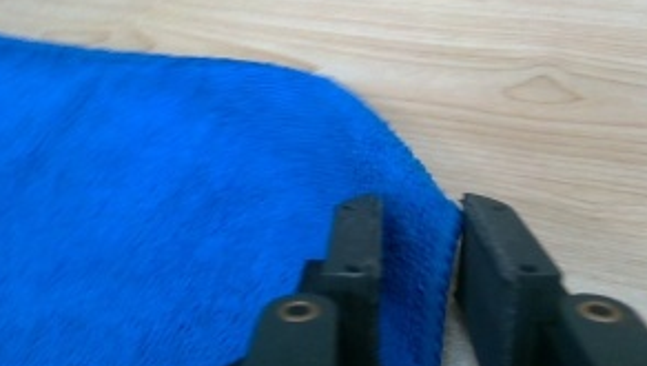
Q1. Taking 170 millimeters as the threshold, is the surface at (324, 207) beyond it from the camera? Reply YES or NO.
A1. NO

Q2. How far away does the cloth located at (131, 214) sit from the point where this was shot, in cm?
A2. About 14.4 centimeters.

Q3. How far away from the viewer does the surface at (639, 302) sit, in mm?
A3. It's roughly 97 millimeters from the lens.

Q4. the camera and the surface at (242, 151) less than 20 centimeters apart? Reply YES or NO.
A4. YES

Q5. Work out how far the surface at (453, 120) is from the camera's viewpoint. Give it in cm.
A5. 13.8 centimeters, roughly.

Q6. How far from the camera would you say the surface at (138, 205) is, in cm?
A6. That's 14.4 centimeters.

